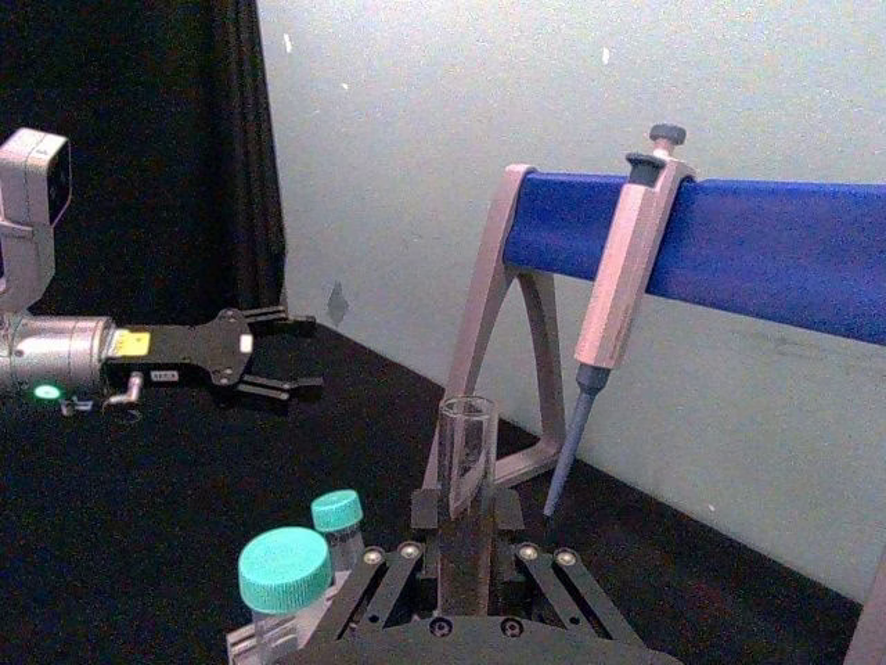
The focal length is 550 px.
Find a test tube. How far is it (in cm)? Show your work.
Pixel: (465, 571)
Edge pixels: (438, 505), (492, 505)
Size in pixels = 492 - 438 = 54 px
True size ≈ 1.4 cm
Depth = focal length × true size / size in pixels = 550 × 1.4 / 54 = 14.3 cm
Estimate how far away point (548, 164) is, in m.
0.508
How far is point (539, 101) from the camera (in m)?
0.505
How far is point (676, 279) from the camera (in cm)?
29.8
